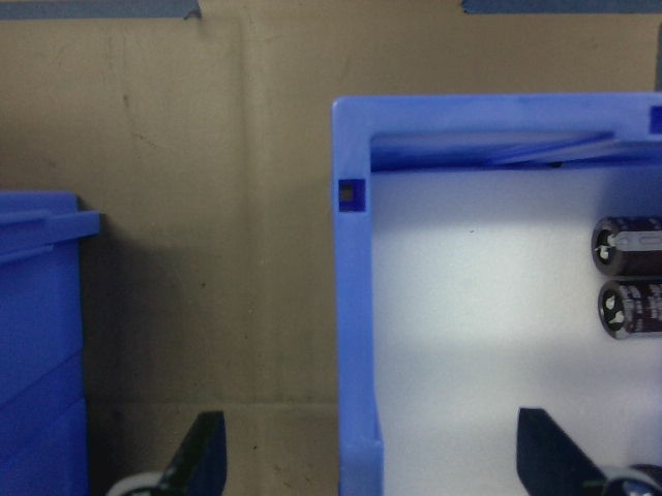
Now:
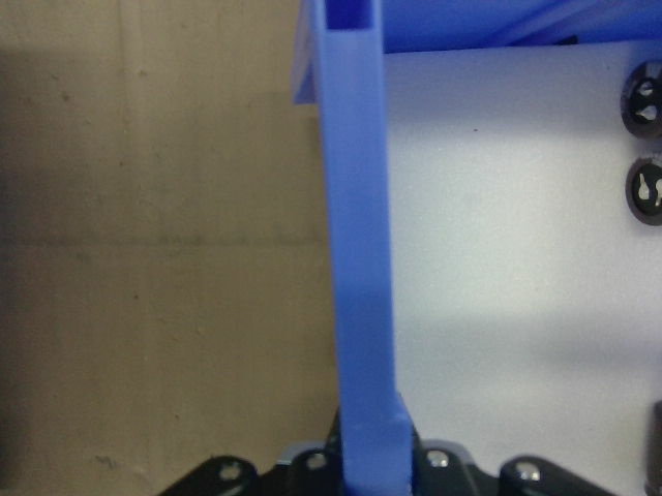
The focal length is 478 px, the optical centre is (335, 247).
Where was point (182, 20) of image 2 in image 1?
[300, 219]
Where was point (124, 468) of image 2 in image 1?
out of view
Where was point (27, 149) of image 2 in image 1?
[169, 326]
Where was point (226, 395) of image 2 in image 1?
out of view
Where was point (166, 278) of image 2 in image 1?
[280, 431]
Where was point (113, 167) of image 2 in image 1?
[239, 340]
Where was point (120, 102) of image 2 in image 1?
[247, 287]
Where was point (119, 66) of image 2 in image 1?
[247, 258]
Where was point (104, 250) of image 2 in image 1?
[229, 408]
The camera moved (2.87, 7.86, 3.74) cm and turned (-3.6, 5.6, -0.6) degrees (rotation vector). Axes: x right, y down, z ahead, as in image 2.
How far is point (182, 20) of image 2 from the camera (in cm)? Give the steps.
Match in image 1: (300, 219)
Lens distortion: small
With the camera's turn undone = (300, 219) rotated by (3.6, -5.6, 0.6) degrees = (253, 188)
Shift in y = 188 - 20 = 168 px
Pixels from centre = 188 - 247 = -59 px
Depth = (focal length × move down - pixels from centre × move ahead) / shift = (478 × 7.86 - (-59) × 3.74) / 168 = (3757.08 - (-220.66)) / 168 = 3977.74 / 168 = 23.7 cm
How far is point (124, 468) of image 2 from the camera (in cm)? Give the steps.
Match in image 1: out of view, so can't triangulate
Depth by eye ≈ 28.3 cm
